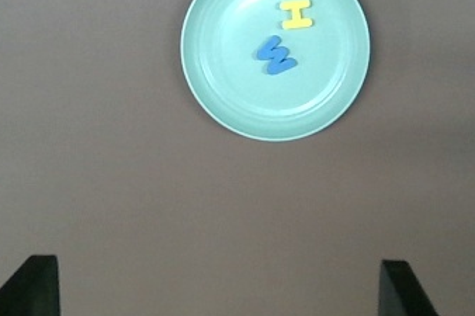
Q1. How far is the mint plate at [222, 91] from where the picture was taken? No need to be exact.
A1. 60 cm

Q2. aligned with the mint plate within 1.6 cm? (yes/no)
A2. no

